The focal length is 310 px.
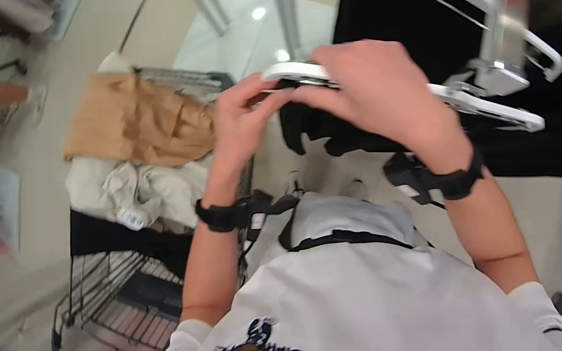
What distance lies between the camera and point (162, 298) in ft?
2.829

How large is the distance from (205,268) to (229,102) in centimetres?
21.9

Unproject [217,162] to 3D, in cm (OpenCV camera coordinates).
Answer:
(-7.8, -1.4, 37.2)

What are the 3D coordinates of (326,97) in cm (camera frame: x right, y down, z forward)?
(4.2, -7.4, 28.7)

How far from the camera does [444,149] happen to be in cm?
24.6

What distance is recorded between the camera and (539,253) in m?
1.918

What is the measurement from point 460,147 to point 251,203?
264 millimetres

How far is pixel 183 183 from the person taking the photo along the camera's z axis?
0.748 metres

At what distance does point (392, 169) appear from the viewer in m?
0.293

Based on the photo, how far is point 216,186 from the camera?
0.378 meters

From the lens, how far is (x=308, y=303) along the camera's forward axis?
0.926 ft

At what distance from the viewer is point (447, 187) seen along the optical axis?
0.267m

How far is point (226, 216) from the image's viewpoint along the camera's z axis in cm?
39.5

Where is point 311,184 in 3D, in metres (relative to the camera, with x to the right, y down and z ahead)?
(0.143, 0.045, 1.473)

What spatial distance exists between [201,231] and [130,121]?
0.402 metres

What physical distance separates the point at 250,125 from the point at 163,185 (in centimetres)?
45.8

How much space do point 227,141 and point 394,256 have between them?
0.247m
